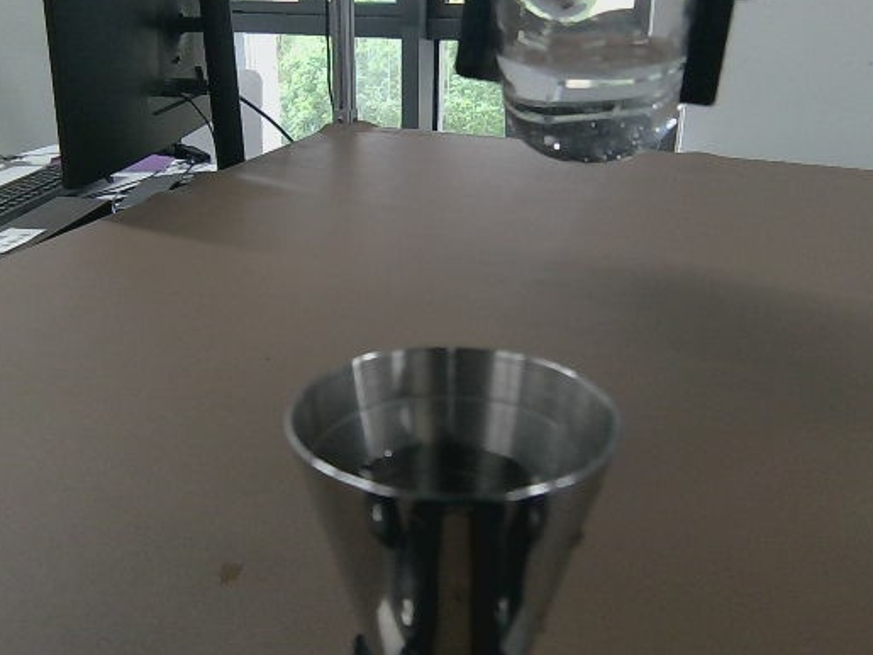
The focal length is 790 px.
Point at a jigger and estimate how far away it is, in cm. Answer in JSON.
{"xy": [455, 462], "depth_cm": 13.1}
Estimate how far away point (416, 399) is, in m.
0.135
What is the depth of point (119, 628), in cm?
34.2
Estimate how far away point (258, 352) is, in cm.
58.3
